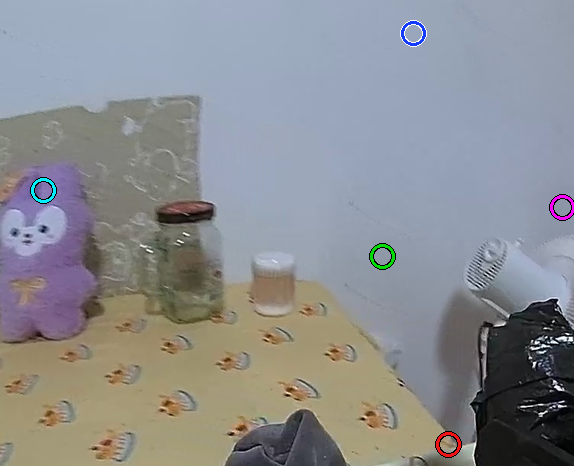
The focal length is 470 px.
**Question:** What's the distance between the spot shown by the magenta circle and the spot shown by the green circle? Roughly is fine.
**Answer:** about 0.42 meters

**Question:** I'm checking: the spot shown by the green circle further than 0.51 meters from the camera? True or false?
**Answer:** true

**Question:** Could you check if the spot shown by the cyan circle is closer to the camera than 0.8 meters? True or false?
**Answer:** true

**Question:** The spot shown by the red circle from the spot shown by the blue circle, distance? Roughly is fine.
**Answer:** about 0.60 meters

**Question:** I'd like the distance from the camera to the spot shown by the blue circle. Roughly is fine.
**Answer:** about 0.68 meters

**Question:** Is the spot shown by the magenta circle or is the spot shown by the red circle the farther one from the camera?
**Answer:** the spot shown by the magenta circle

